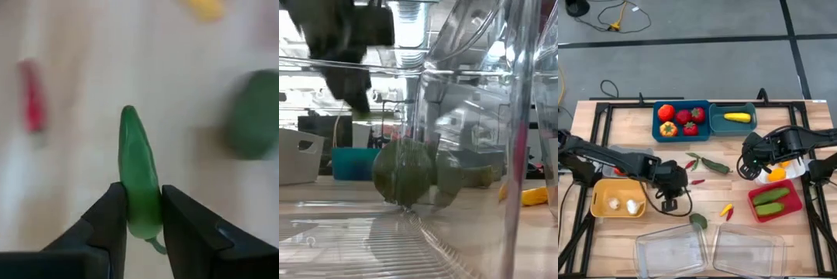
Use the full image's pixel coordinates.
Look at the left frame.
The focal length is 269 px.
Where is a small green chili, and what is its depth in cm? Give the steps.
Pixel: (137, 173)
Opposite edges: (123, 184), (157, 178)
Size in pixels = √((157 - 123)² + (184 - 178)²) = 35 px
True size ≈ 1.3 cm
Distance from the camera = focal length × true size / size in pixels = 269 × 1.3 / 35 = 10.0 cm
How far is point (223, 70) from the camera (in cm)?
22.3
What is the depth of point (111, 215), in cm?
7.7
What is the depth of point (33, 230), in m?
0.19
